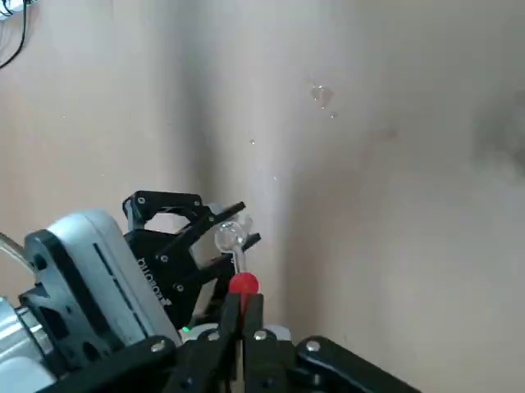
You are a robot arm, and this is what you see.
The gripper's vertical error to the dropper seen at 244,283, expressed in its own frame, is 0.009 m up.
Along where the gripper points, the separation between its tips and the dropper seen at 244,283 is 0.009 m.
